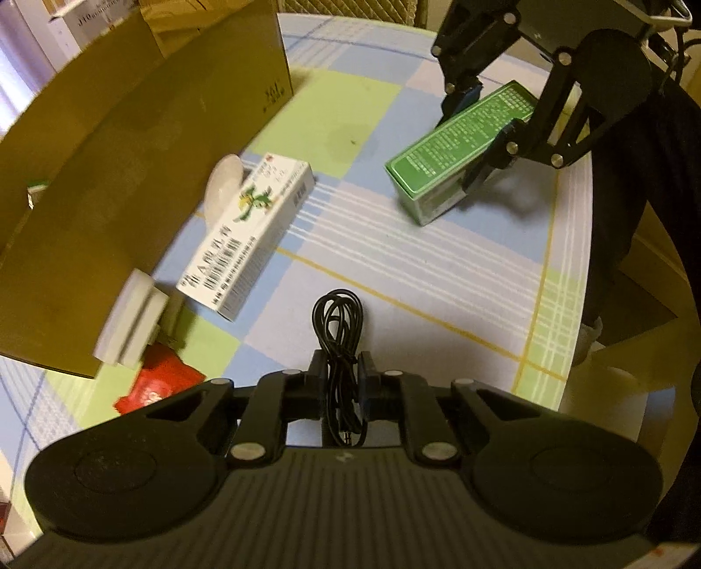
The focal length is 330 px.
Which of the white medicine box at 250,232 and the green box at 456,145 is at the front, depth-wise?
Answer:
That's the green box.
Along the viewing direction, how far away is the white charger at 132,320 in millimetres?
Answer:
Maybe 162 millimeters.
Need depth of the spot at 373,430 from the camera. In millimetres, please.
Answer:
It's 181 millimeters away.
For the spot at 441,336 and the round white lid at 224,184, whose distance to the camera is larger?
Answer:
The round white lid at 224,184 is the farther one.
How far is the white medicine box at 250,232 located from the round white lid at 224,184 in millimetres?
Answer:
Around 63 millimeters.
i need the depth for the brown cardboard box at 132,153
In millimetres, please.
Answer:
Maybe 165 millimeters.
